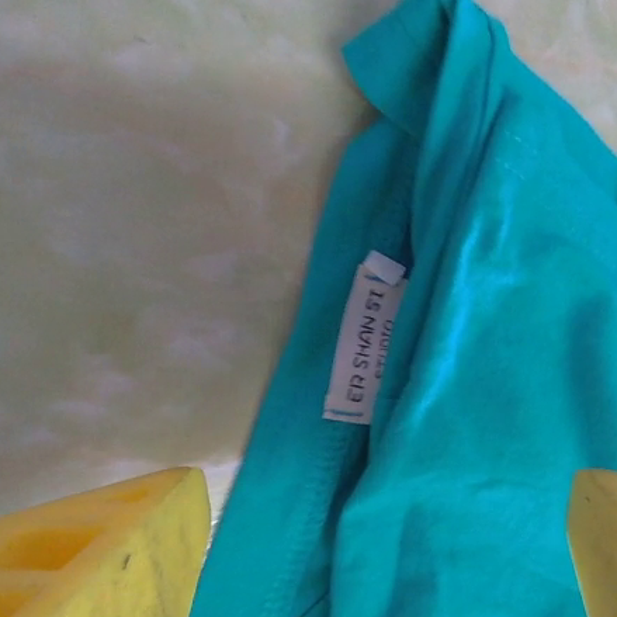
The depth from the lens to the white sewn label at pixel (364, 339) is 14 cm.
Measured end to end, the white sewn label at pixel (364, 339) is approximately 4 cm.
